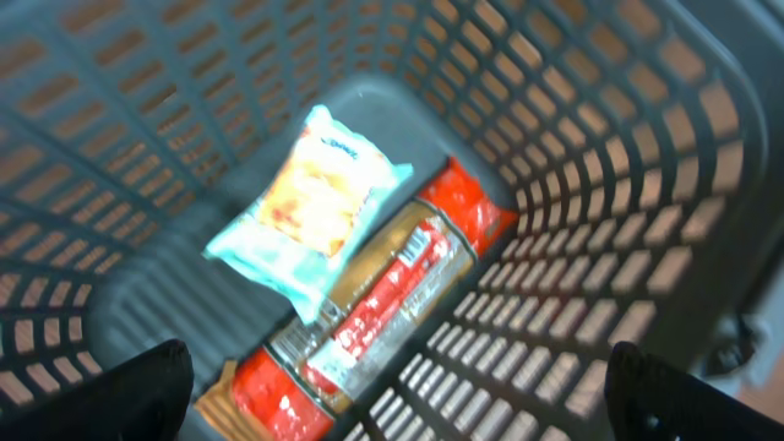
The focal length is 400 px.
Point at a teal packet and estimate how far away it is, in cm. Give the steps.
Position in the image: (287, 244)
Edges: (260, 283), (359, 135)
Size in pixels = sqrt((359 - 260)^2 + (283 - 135)^2) = 178 px
Physical size: about 11.4 cm
Depth = focal length * physical size / size in pixels = 400 * 11.4 / 178 = 25.6 cm
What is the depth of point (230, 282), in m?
0.344
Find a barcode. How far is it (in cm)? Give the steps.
Position in the image: (418, 243)
Edges: (403, 264), (424, 232)
Size in pixels = sqrt((424 - 403)^2 + (264 - 232)^2) = 38 px
Physical size: about 3.3 cm
Depth = focal length * physical size / size in pixels = 400 * 3.3 / 38 = 34.7 cm
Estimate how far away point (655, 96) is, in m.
0.237
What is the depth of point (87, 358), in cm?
29.3
